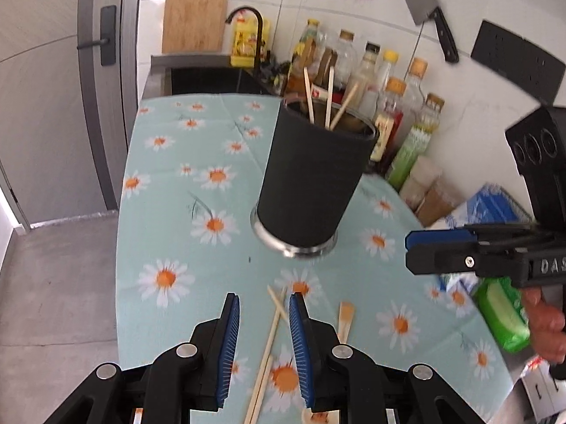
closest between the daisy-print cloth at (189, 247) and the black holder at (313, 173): the black holder
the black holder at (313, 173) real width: 0.098 m
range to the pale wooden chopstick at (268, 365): 0.229 m
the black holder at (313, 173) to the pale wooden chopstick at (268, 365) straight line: 0.187 m
